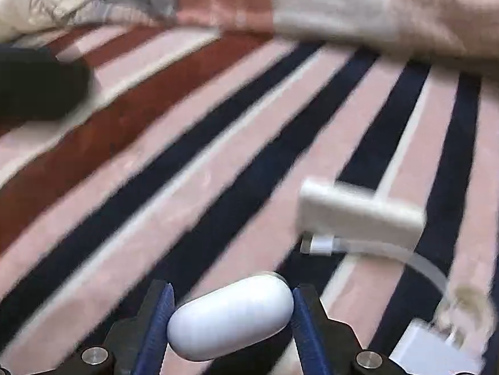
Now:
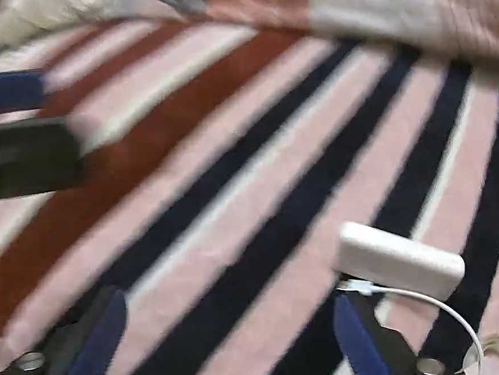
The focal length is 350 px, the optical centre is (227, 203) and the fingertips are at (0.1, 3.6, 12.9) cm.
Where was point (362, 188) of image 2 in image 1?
[321, 163]
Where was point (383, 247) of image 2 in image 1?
[344, 203]
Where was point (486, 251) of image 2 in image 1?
[447, 217]
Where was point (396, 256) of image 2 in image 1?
[358, 212]
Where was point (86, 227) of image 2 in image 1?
[52, 199]
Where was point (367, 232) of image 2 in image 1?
[326, 188]
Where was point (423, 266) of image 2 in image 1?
[385, 219]
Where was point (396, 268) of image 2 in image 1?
[358, 223]
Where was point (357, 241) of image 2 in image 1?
[318, 198]
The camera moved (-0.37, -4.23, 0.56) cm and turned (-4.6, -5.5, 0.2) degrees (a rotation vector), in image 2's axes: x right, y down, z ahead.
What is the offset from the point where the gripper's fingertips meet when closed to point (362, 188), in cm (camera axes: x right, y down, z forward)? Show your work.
In image 1: (321, 163)
Lens distortion: small
Corrected for the turn = (321, 163) rotated by (4.6, 5.5, -0.2) degrees = (359, 132)
Parallax in y = 132 - 188 = -56 px
Pixels from centre = 132 - 203 = -71 px
Depth = (focal length · move down - pixels from centre · move ahead) / parallax = (350 · (-4.23) - (-71) · 0.56) / (-56) = (-1480.5 - (-39.76)) / (-56) = -1440.74 / (-56) = 25.7 cm
Right of the camera ≈ 10.4 cm
Down from the camera ≈ -1.1 cm
Offset = (right, down, depth) - fingertips = (10.4, -1.1, 25.7) - (0.1, 3.6, 12.9) = (10.3, -4.7, 12.8) cm
Between the fingers? no
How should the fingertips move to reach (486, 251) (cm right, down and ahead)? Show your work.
In image 1: (447, 217)
Lens distortion: too large to triangulate
Estimated depth ≈ 20.2 cm
Right of the camera ≈ 18.9 cm
Down from the camera ≈ 3.5 cm
Offset = (right, down, depth) - fingertips = (18.9, 3.5, 20.2) - (0.1, 3.6, 12.9) = (18.8, -0.1, 7.3) cm
Between the fingers? no
